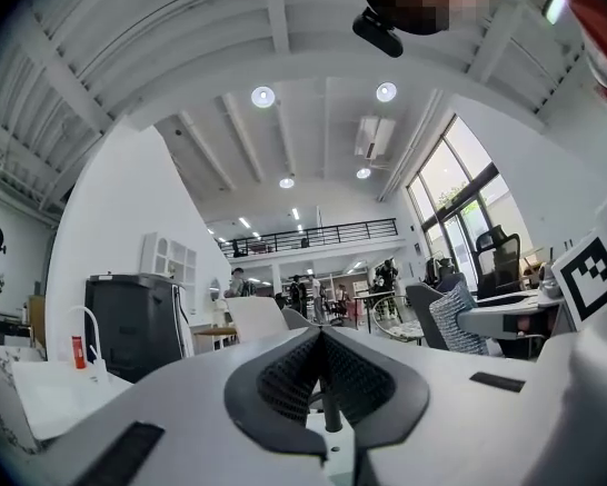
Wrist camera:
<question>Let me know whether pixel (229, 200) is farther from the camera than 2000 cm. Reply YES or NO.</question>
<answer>NO</answer>
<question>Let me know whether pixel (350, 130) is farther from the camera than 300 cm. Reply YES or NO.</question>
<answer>YES</answer>
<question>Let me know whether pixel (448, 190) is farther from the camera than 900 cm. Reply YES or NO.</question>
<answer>NO</answer>
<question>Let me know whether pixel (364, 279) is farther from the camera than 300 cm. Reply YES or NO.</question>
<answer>YES</answer>
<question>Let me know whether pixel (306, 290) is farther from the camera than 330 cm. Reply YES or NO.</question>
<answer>YES</answer>
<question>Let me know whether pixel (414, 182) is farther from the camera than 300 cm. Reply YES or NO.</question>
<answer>YES</answer>
